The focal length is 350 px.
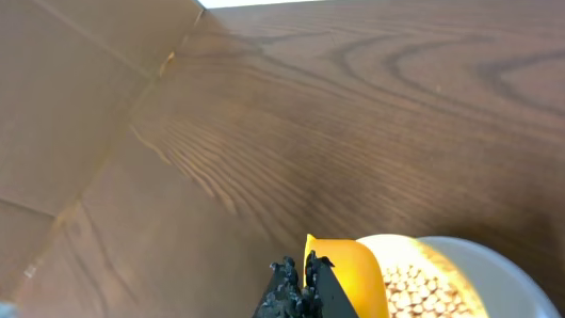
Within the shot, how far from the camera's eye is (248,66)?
0.595m

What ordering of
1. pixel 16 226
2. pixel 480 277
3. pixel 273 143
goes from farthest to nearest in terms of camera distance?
1. pixel 16 226
2. pixel 273 143
3. pixel 480 277

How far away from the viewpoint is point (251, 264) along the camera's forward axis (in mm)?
389

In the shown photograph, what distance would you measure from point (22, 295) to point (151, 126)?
45.1 cm

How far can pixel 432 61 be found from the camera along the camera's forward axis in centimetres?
36.4

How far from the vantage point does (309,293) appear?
79 millimetres

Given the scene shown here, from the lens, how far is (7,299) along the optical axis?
2.523 feet

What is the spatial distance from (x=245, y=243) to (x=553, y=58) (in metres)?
0.354

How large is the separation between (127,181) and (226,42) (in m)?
0.335

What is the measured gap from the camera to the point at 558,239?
0.751 ft

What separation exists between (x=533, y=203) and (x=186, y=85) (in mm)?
630

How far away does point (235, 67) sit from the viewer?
62.2 cm

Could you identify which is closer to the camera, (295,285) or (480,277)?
(295,285)

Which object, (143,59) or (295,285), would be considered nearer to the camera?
(295,285)

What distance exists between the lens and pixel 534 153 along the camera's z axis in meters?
0.263

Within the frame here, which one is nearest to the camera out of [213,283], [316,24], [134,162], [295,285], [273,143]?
[295,285]

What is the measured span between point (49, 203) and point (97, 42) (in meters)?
0.364

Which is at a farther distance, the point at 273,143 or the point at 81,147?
the point at 81,147

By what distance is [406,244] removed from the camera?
0.208 meters

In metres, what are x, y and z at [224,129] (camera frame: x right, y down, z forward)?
(-0.091, -0.046, 0.551)

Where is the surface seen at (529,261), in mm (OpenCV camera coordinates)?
(173, 72, 233)

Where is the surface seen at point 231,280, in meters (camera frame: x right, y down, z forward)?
(-0.058, 0.140, 0.396)

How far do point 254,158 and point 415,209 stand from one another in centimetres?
23.6
